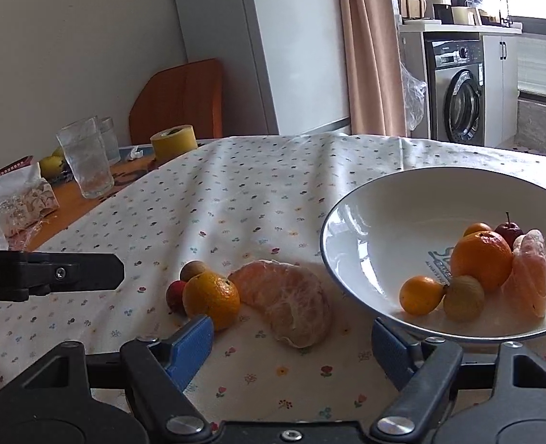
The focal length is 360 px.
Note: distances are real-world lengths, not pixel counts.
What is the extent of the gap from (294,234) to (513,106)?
8.508ft

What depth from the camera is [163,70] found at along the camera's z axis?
133.9cm

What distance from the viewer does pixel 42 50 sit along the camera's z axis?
3.355 ft

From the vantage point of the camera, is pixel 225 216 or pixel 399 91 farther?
pixel 399 91

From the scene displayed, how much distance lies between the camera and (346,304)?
232 mm

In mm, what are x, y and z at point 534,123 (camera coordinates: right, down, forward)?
(1908, -751, 2054)

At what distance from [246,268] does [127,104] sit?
1.288 meters

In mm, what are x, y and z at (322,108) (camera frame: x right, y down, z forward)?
(164, -389, 1177)

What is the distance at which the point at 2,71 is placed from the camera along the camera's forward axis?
3.103ft

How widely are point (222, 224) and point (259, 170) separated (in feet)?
0.468

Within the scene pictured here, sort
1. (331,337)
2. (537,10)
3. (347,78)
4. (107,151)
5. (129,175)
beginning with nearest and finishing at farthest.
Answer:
(331,337), (129,175), (107,151), (347,78), (537,10)

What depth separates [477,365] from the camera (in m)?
0.074

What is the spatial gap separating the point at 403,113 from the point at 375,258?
120.2 cm

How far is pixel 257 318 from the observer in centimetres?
23.9

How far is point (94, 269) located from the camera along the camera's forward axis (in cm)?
17.2

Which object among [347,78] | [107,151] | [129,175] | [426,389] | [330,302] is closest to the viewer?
[426,389]

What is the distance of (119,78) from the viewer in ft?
4.094

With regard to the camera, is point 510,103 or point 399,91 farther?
point 510,103

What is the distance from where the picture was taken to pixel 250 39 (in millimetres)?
997

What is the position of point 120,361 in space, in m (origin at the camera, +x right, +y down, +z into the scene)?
(-0.040, 0.036, 0.082)

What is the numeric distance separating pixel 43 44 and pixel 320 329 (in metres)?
1.407

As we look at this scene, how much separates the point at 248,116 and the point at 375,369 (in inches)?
42.51

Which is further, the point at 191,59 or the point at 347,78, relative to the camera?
the point at 191,59
